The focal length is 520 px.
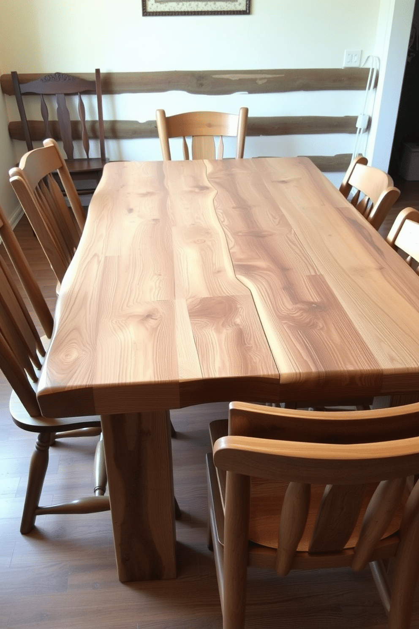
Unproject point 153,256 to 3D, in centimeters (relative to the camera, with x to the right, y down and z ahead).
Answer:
(-15, -15, 138)

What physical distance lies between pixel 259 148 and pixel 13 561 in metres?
3.09

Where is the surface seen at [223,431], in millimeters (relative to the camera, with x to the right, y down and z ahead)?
(31, 267, 1199)

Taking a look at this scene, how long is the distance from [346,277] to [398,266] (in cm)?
15

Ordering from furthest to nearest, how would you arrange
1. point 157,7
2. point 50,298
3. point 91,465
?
point 157,7 → point 50,298 → point 91,465

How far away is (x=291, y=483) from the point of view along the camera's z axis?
795mm

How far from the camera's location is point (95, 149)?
367cm

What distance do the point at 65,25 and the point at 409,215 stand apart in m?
2.85

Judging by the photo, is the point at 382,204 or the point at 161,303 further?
the point at 382,204

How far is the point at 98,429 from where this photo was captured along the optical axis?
1.66 meters

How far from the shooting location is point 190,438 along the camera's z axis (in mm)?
1846

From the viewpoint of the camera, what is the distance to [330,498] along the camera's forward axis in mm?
823

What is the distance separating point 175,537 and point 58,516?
0.44 metres

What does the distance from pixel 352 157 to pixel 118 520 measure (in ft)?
10.8

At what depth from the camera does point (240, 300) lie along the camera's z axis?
116cm

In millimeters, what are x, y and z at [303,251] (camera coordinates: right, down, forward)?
(251, -169, 1401)

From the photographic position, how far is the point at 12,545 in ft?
4.83

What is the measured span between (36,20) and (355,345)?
330cm

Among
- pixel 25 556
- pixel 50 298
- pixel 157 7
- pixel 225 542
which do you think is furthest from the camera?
pixel 157 7

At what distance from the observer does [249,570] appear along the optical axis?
1.41 m

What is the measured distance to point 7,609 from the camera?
51.8 inches

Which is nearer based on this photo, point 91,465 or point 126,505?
point 126,505

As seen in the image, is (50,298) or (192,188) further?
(50,298)
